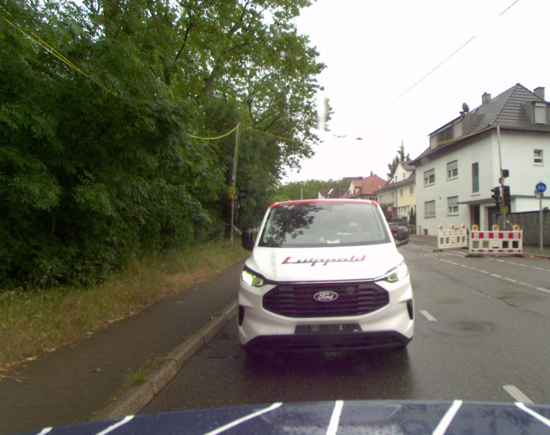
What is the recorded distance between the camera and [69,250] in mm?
7495

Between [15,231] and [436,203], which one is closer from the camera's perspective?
[15,231]

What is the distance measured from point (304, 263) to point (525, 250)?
15002 mm

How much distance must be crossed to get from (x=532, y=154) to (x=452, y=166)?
6220 millimetres

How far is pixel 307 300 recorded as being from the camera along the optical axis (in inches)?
130

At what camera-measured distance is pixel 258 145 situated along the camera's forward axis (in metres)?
18.9

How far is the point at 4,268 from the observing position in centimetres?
649

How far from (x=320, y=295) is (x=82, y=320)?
3.45 m

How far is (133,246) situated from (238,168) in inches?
342

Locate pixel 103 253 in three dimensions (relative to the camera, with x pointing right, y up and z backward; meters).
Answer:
(-3.70, -0.82, -8.73)

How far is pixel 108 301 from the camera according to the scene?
6.39 m

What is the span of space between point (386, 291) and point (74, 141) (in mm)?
5659

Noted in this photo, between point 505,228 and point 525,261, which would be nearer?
point 525,261

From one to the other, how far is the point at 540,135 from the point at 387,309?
26071mm

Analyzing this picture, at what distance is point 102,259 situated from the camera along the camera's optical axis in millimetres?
7914

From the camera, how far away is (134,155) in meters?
6.43

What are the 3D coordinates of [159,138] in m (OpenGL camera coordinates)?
(-1.92, 1.36, -6.64)

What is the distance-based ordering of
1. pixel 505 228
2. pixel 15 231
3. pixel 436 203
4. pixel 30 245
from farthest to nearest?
pixel 436 203 > pixel 505 228 > pixel 30 245 > pixel 15 231

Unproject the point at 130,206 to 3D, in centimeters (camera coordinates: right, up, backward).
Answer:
(-228, 17, -633)

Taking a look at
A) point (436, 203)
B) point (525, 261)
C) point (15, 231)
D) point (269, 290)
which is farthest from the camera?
point (436, 203)

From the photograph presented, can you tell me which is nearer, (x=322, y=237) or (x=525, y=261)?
(x=322, y=237)

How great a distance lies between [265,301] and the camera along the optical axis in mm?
3511

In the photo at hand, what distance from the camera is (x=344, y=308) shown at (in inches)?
127
